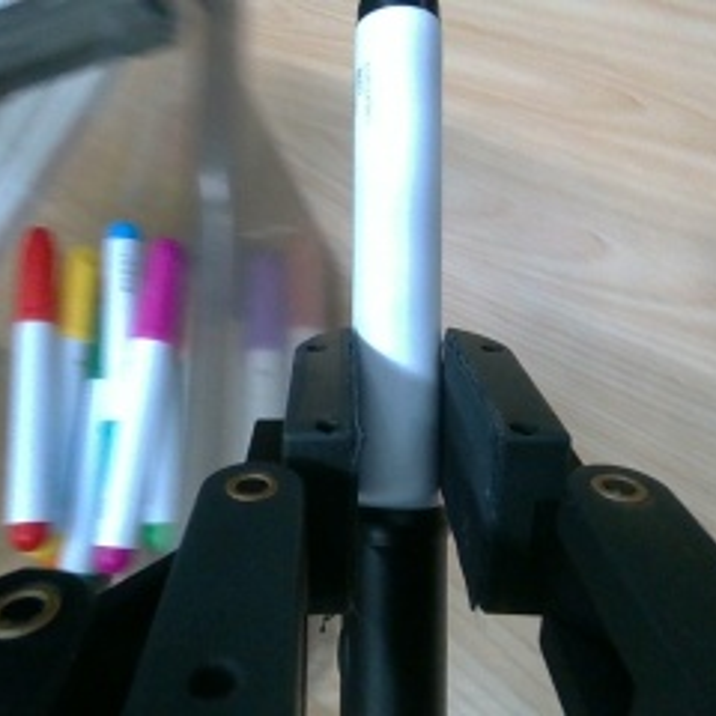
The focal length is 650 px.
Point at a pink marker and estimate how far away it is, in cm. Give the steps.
Pixel: (156, 329)
Opposite edges: (108, 570), (177, 243)
Size in pixels = sqrt((177 - 108)^2 + (570 - 243)^2) = 334 px
True size ≈ 13.4 cm
Distance = focal length * true size / size in pixels = 650 * 13.4 / 334 = 26.1 cm
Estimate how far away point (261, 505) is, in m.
0.070
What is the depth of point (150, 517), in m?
0.246
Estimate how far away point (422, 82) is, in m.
0.111
